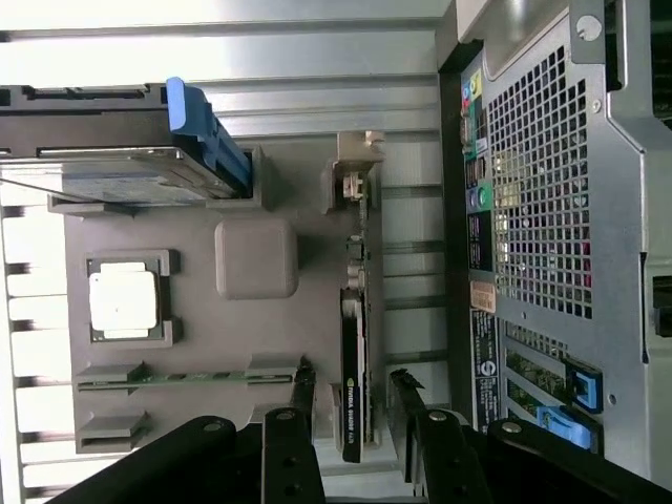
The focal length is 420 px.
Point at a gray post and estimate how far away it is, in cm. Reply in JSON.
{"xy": [254, 256], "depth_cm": 14.7}
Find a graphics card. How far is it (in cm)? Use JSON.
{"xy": [355, 336], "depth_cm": 21.4}
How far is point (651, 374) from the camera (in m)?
0.13
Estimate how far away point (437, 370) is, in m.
0.30
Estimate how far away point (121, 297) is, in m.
0.27
